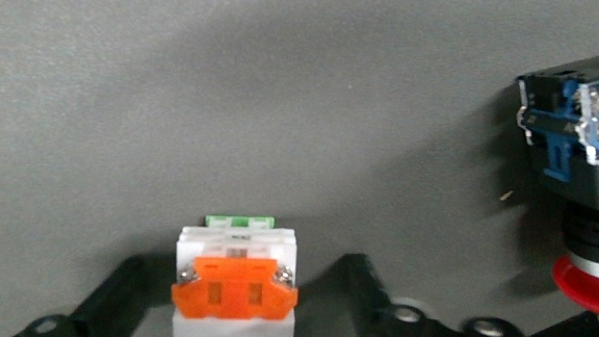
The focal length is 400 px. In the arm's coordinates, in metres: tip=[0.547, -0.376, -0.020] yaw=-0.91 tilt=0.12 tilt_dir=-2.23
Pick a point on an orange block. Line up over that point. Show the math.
Orange block: pixel (234, 288)
Spot straight below the gripper: (248, 286)
Error right in the picture ≈ -0.002 m
Error up in the picture ≈ 0.025 m
Picture right, in the arm's axes = (cos(yaw), sin(yaw)) = (cos(-0.91), sin(-0.91)) = (0.614, -0.790)
Picture up, in the arm's axes = (-sin(yaw), cos(yaw)) = (0.790, 0.614)
Move = error right · picture right + error up · picture up = -0.002 · (0.614, -0.790) + 0.025 · (0.790, 0.614) = (0.019, 0.017) m
Goal = tip + move = (0.547, -0.376) + (0.019, 0.017) = (0.566, -0.359) m
Length of the move = √(0.019² + 0.017²) = 0.025 m
Lined up already (within 0.02 m)? 0.025 ≥ 0.02, so no
